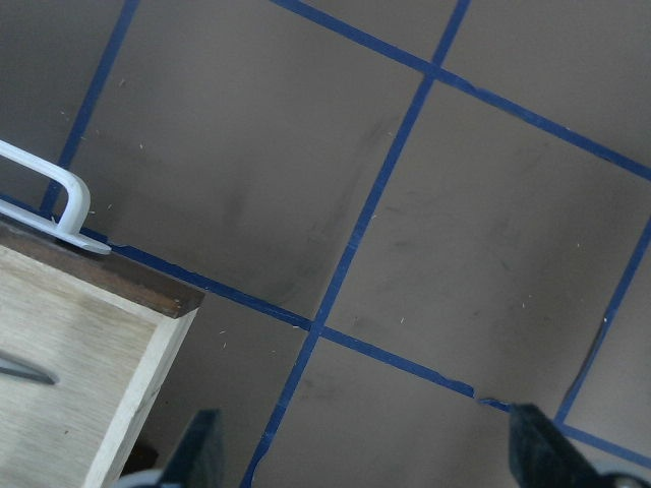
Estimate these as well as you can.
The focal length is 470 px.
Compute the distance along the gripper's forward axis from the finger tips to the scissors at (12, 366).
111 millimeters.

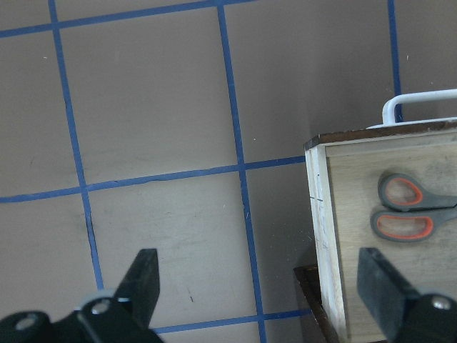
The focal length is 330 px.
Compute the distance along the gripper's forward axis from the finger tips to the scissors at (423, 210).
226 millimeters.

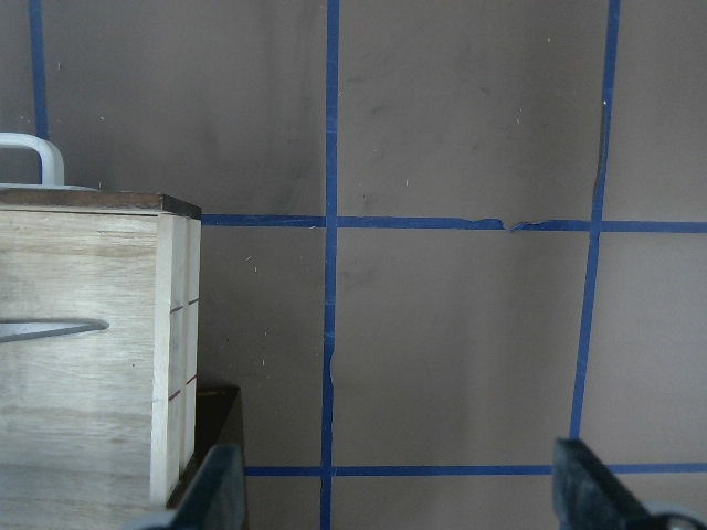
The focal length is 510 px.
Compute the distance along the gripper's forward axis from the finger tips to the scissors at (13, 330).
175 millimeters.

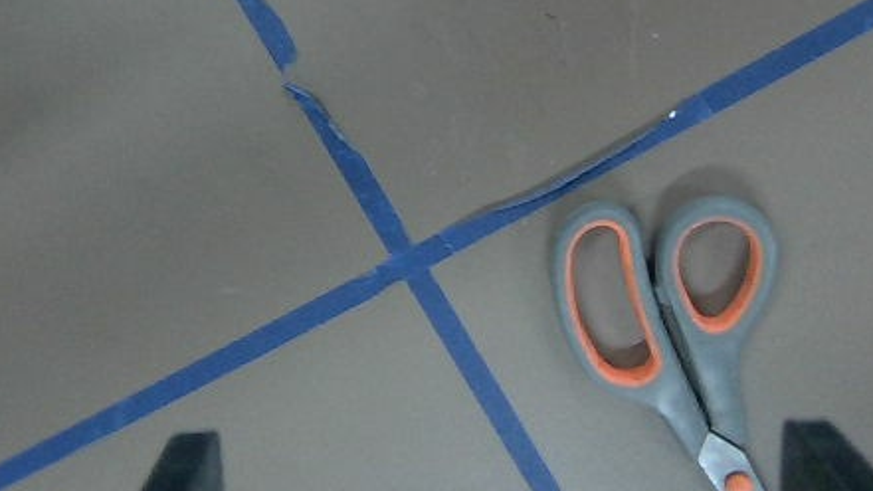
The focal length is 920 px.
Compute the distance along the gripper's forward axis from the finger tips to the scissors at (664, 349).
164 millimeters.

